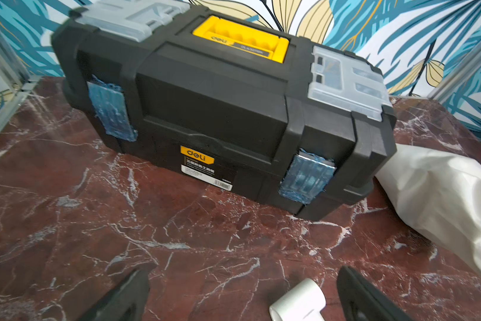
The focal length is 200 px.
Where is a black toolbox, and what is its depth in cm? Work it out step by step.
Position in the image: (219, 103)
Endpoints: (52, 34), (389, 159)
Size in pixels = √((389 - 52)² + (159 - 34)²) = 359 px
Actual size ≈ 37.9 cm
Depth = focal length × actual size / size in pixels = 200 × 37.9 / 359 = 21.1 cm
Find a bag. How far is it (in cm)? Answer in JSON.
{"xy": [450, 207], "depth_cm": 26.4}
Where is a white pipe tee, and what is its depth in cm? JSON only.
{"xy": [299, 311], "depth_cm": 22.3}
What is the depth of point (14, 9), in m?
0.363
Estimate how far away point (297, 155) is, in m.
0.219
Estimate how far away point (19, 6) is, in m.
0.361
